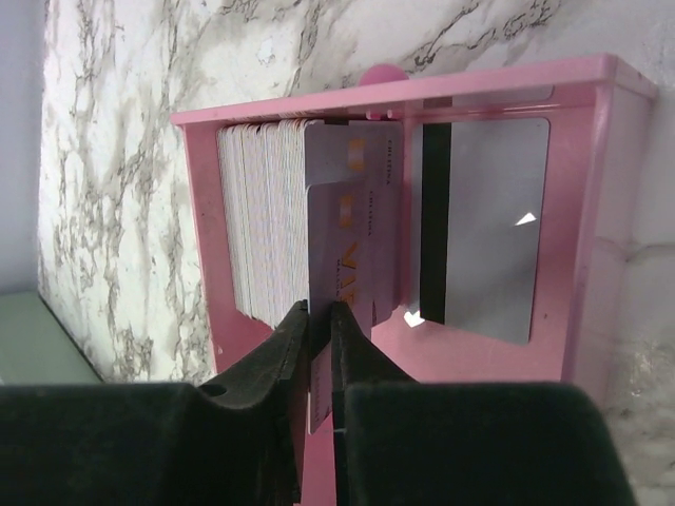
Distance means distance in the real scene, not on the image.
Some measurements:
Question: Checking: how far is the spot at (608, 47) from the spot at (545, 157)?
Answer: 3.6 cm

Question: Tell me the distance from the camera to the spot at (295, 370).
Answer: 9.8 cm

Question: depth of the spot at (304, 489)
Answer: 19.1 cm

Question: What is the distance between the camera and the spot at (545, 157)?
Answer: 14.1 cm

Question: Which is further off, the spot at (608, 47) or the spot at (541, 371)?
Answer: the spot at (541, 371)

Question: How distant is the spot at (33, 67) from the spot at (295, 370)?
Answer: 56.2 cm

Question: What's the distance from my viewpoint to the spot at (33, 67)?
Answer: 47.0 cm

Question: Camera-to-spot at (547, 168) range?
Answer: 14.1 cm

